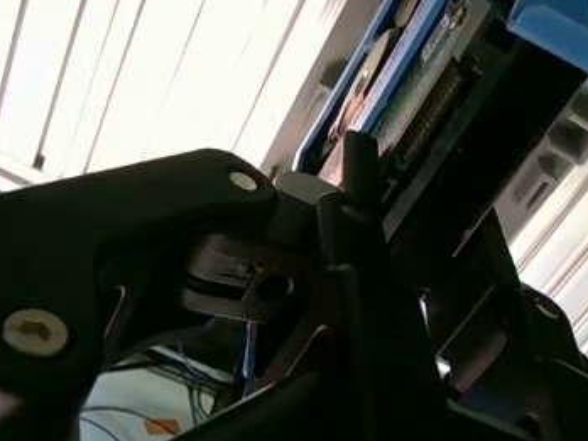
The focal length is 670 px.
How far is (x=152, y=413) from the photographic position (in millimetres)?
1658

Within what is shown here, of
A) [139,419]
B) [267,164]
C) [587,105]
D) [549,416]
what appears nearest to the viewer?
[549,416]

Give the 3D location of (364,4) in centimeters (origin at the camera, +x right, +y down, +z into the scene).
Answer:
(5.0, -15.1, 47.1)

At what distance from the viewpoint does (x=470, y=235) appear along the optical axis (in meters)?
0.137

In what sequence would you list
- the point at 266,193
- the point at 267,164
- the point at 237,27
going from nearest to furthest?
the point at 266,193 → the point at 237,27 → the point at 267,164

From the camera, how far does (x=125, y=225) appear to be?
0.305ft

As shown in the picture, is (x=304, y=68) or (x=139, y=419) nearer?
(x=304, y=68)

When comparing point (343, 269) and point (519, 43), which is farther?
point (519, 43)

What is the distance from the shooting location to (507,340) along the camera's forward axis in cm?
11.5

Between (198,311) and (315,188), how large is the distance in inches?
1.42

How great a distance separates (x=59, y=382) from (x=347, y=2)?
1.449ft

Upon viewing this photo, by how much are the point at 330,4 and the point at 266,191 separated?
15.63 inches

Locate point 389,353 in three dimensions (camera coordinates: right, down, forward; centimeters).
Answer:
(1.2, 1.7, 8.6)

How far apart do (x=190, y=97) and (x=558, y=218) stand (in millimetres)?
308

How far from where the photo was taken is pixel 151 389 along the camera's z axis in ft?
5.305

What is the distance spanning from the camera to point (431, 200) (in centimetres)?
13.3

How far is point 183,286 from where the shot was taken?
0.108 meters

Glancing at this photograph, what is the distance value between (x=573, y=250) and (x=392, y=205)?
45.5 cm

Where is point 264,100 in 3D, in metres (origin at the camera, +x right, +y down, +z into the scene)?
(-0.022, -0.091, 0.523)

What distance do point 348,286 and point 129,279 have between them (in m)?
0.031

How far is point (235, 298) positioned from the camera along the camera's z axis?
0.368 feet

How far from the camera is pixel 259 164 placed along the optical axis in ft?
1.798
